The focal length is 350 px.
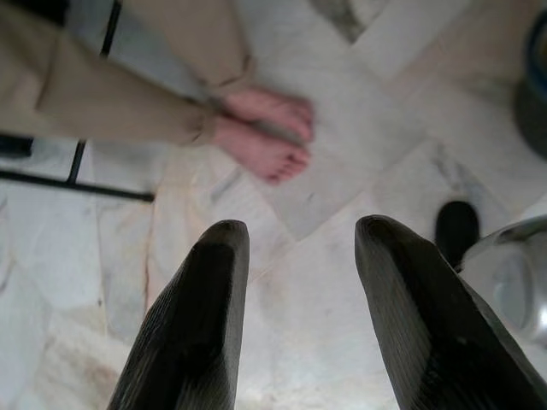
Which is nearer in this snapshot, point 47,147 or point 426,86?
point 426,86

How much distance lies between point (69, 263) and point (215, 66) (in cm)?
66.3

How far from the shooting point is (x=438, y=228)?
590mm

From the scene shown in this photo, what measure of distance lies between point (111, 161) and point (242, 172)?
35.6 cm

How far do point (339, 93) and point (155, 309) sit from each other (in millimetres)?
665

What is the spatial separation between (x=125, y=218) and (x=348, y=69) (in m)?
0.600

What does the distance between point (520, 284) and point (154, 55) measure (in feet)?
2.779

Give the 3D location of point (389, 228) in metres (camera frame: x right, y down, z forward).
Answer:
(0.028, 0.006, 0.084)

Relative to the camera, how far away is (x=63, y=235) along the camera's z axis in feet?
2.868

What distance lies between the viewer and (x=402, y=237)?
3.08 inches

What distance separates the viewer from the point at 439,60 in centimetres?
61.7

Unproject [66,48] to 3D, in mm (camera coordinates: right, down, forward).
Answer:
(-226, -171, 374)

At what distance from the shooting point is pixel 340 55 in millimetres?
676

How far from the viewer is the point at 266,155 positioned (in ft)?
2.207

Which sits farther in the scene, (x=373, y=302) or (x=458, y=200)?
(x=458, y=200)

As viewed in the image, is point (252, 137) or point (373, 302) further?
point (252, 137)

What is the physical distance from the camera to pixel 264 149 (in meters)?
0.670

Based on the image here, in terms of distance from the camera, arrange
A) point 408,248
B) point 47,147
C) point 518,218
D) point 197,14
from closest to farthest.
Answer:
point 408,248 < point 197,14 < point 518,218 < point 47,147

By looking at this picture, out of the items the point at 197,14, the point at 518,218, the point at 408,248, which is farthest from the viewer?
the point at 518,218

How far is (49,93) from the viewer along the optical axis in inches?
14.19

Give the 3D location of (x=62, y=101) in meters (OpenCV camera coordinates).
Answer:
(-0.232, -0.114, 0.376)

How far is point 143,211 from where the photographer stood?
2.657 feet

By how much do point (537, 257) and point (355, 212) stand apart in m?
0.407
